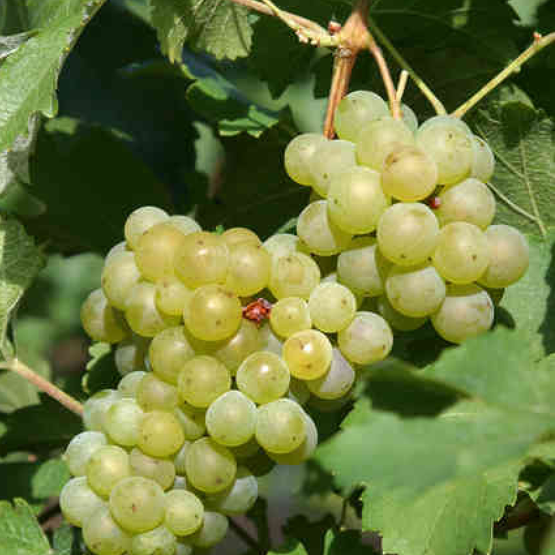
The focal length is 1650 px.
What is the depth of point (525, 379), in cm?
30.9
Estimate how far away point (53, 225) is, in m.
0.520
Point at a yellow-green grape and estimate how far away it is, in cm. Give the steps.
Pixel: (357, 200)
Edge pixels: (351, 232), (362, 167)
Size in pixels = √((362 - 351)² + (232 - 167)²) = 66 px
Physical size ≈ 1.5 cm
Distance = focal length × physical size / size in pixels = 1650 × 1.5 / 66 = 37.5 cm
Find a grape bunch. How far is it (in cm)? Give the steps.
Pixel: (271, 326)
Edge pixels: (68, 518), (479, 138)
Size in pixels = √((479 - 68)² + (518 - 138)²) = 560 px
Physical size ≈ 13.4 cm
Distance = focal length × physical size / size in pixels = 1650 × 13.4 / 560 = 39.5 cm
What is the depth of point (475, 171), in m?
0.393
